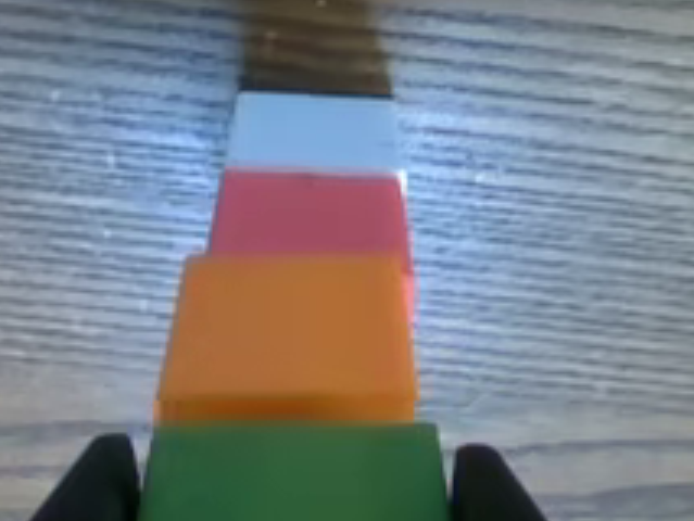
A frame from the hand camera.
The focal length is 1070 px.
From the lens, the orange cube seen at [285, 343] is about 10.2cm away.
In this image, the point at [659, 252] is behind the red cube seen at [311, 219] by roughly 5.6cm.
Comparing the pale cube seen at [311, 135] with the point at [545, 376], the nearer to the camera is the pale cube seen at [311, 135].
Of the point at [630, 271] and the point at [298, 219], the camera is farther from the point at [630, 271].
